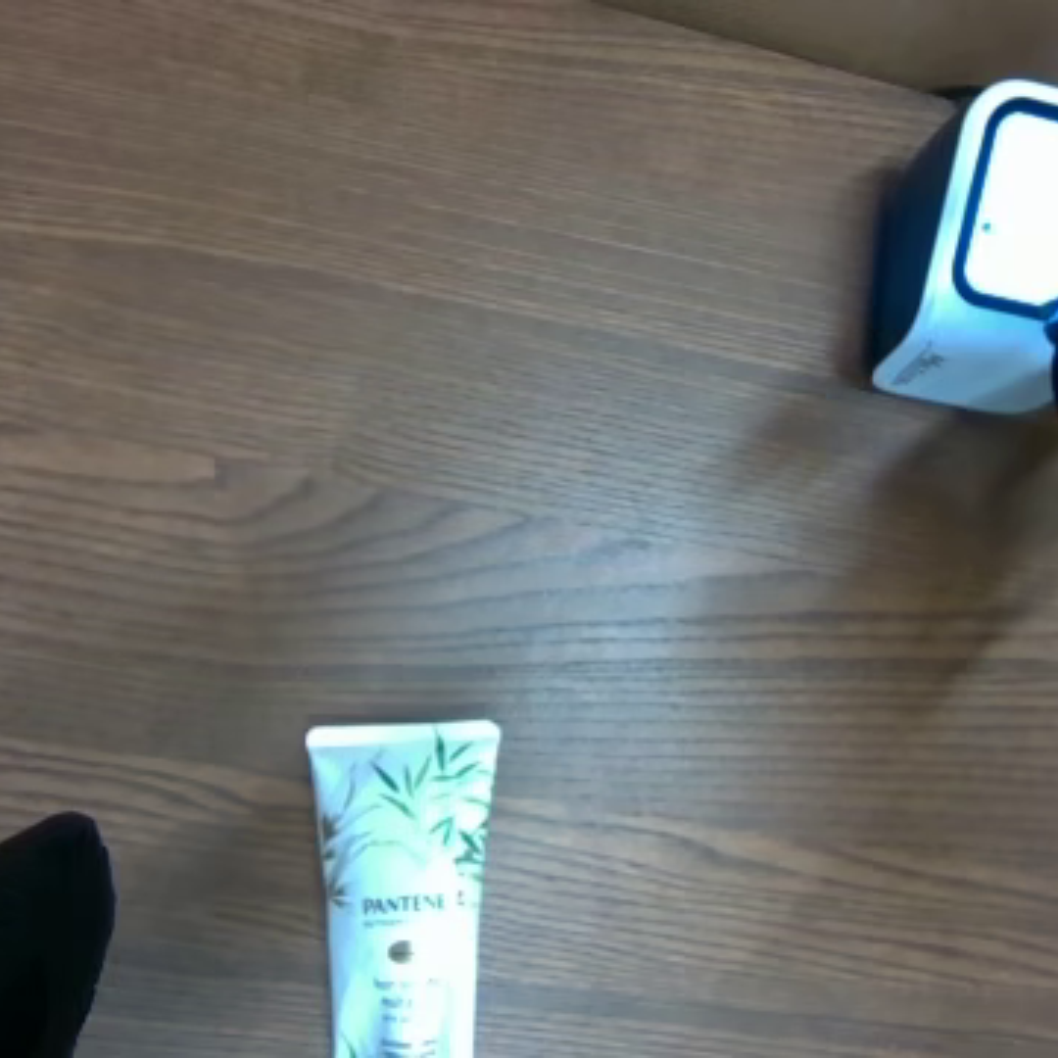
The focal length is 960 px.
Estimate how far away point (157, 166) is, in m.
0.41
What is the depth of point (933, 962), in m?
0.42
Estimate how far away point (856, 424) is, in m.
0.46
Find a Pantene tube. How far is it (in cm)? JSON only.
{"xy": [404, 774], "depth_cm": 38.4}
